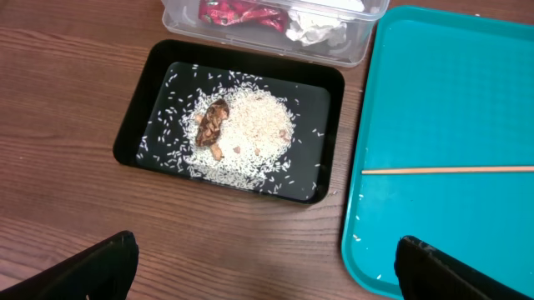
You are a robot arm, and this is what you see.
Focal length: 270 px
| the small brown food scrap at pixel x=218, y=112 left or right of hand | left |
| the chopstick left-right relation to gripper | right |
| forward reach from the gripper tips to the chopstick | 235 mm |
| forward reach from the gripper tips to the small brown food scrap at pixel x=218, y=112 | 281 mm |
